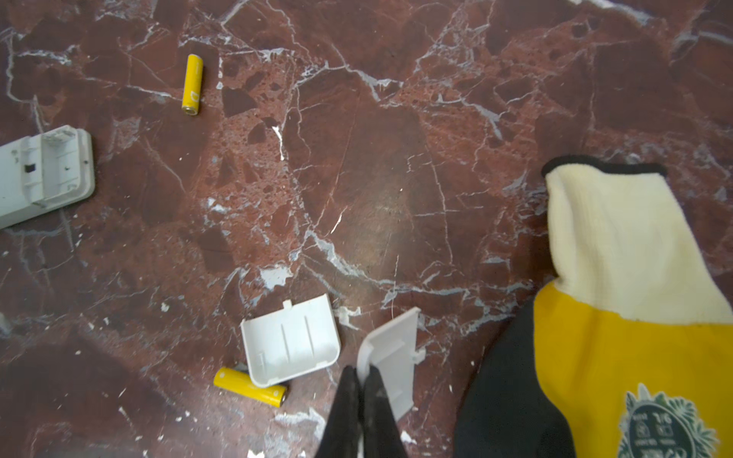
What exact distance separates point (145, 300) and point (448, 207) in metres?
0.214

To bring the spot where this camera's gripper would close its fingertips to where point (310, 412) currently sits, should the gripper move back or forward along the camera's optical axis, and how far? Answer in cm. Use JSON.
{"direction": "forward", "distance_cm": 6.0}

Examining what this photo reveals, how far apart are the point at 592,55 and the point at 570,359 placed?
19.4 cm

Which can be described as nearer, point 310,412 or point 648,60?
point 310,412

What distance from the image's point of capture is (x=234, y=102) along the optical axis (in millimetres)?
200

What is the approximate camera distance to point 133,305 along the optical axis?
17.7 centimetres

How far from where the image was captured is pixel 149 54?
217 millimetres

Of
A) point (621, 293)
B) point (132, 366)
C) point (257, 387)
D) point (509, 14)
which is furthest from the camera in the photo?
point (509, 14)

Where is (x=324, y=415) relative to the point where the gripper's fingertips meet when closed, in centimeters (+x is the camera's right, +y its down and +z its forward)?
(-1.8, 5.2, 5.9)

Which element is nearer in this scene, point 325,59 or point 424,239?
point 424,239

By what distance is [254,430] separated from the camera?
154 millimetres

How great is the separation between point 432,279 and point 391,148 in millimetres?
88

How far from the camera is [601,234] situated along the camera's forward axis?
0.126 metres

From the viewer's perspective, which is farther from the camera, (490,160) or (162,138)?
(162,138)

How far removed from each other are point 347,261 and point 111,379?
16.9 cm

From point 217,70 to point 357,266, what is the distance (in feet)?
0.607

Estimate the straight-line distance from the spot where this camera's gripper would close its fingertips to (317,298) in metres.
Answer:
0.075

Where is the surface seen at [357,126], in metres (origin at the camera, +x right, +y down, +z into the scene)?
(0.000, -0.071, 0.187)

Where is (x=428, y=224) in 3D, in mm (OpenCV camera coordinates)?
(47, -4, 170)

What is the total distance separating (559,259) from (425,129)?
4.34 inches

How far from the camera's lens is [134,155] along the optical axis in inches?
7.86

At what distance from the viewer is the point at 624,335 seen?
0.117 meters

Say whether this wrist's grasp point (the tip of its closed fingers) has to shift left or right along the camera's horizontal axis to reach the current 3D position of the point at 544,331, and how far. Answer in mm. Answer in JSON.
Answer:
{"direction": "right", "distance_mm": 93}

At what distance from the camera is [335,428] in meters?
0.066

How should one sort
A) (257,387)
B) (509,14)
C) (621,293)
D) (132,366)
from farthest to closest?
(509,14) > (132,366) > (257,387) > (621,293)

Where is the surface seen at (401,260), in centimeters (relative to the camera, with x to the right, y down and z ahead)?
(2.8, 1.8, 16.7)

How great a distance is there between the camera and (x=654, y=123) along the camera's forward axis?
0.556 feet
